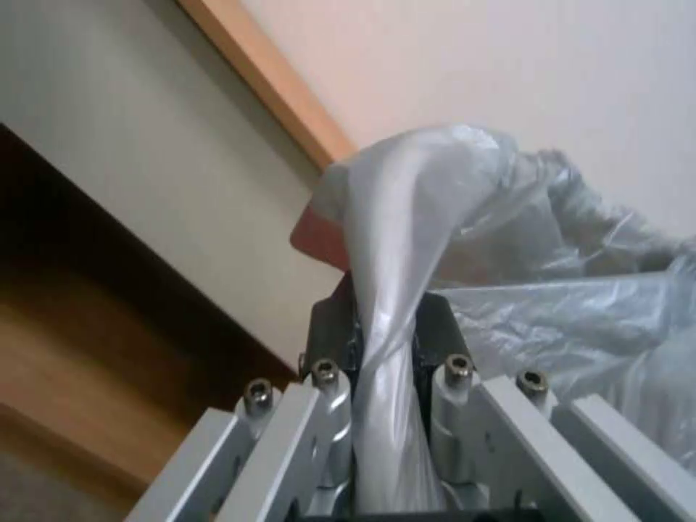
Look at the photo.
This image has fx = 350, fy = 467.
| pixel [104, 161] distance from viewpoint | 0.30 m |
| pixel [686, 74] camera distance | 0.60 m |
| pixel [58, 316] z-depth | 0.46 m |
| pixel [511, 44] z distance from camera | 0.57 m |
| pixel [146, 119] vs pixel [519, 59] farther | pixel [519, 59] |
| viewer distance to pixel [159, 77] | 0.28 m |
| 3D dist pixel [146, 119] to pixel [58, 316] | 0.31 m |
| 3D dist pixel [519, 59] to pixel [104, 161] | 0.60 m |
